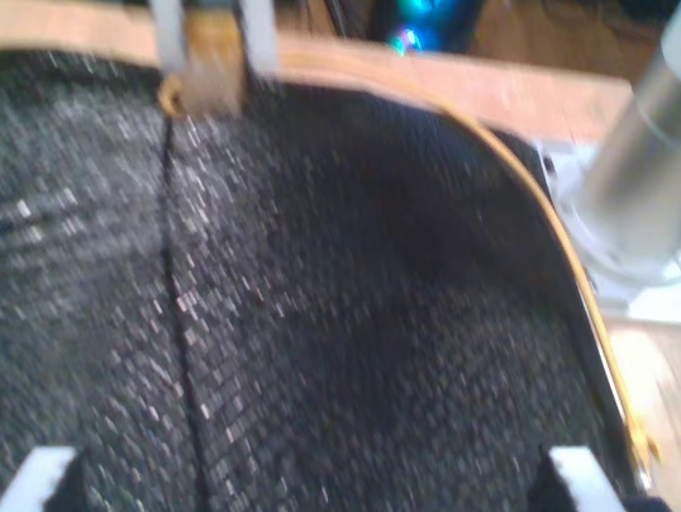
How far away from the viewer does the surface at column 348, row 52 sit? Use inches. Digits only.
27.7
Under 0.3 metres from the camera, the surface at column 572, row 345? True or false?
false
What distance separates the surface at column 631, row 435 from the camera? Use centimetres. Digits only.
41.9
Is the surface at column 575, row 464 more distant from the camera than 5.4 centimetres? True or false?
true
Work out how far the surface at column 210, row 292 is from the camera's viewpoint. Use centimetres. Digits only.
41.7
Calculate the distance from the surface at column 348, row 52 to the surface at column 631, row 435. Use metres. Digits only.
0.425
